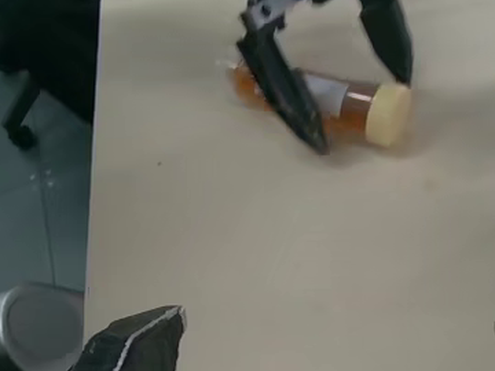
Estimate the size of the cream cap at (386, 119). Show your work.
Physical span ≈ 3.3 cm
Edge pixels: (379, 144), (398, 84)
Span in the image = √((398 - 379)² + (144 - 84)²) = 63 px
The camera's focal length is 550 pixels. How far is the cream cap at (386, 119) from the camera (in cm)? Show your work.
Depth = focal length × physical span / span in the image = 550 × 3.3 / 63 = 28.8 cm
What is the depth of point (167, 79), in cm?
34.5
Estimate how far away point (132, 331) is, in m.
0.077
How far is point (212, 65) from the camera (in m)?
0.347
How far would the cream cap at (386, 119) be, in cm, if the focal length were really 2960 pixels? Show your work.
Depth = focal length × physical span / span in the image = 2960 × 3.3 / 63 = 155.0 cm
